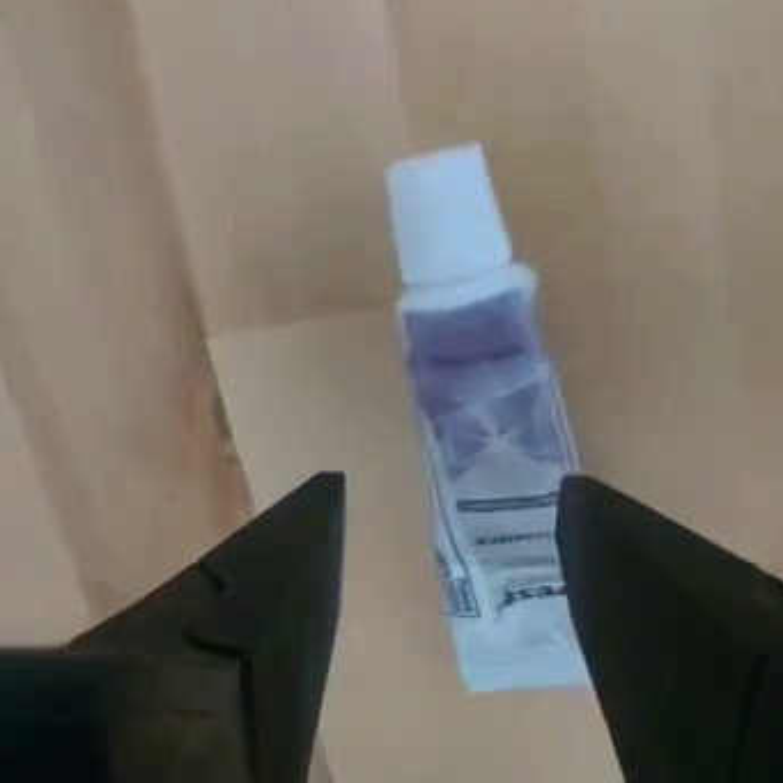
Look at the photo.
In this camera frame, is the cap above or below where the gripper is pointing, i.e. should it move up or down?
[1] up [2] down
[1] up

